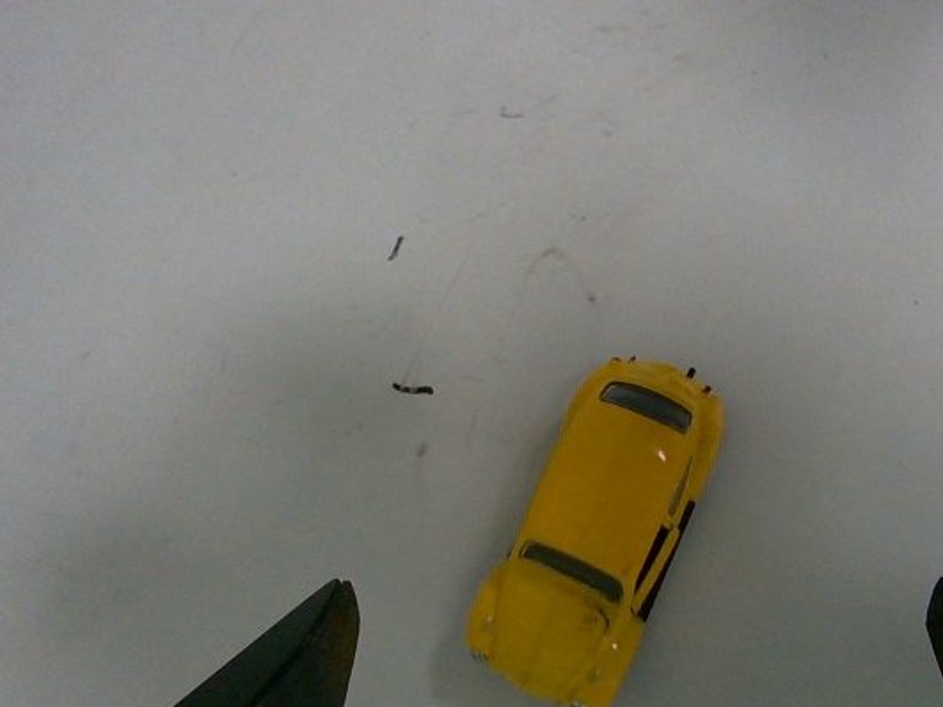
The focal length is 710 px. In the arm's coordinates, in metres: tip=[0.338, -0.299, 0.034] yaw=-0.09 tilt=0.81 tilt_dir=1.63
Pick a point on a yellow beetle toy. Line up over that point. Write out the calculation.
Yellow beetle toy: pixel (602, 530)
Going straight down, the gripper lands at: (644, 608)
Error right in the image: about -0.010 m
Error up in the image: about 0.018 m
Image right, in the arm's axes = (cos(yaw), sin(yaw)) = (cos(-0.09), sin(-0.09)) = (0.996, -0.090)
Image up, in the arm's axes = (-sin(yaw), cos(yaw)) = (0.090, 0.996)
Move = error right * image right + error up * image up = -0.010 * (0.996, -0.090) + 0.018 * (0.090, 0.996) = (-0.008, 0.019) m
Target = tip + move = (0.338, -0.299) + (-0.008, 0.019) = (0.330, -0.280) m
Distance to move = sqrt((-0.008)^2 + 0.019^2) = 0.021 m
Lined up before the move (within 0.02 m)? 0.021 >= 0.02, so no
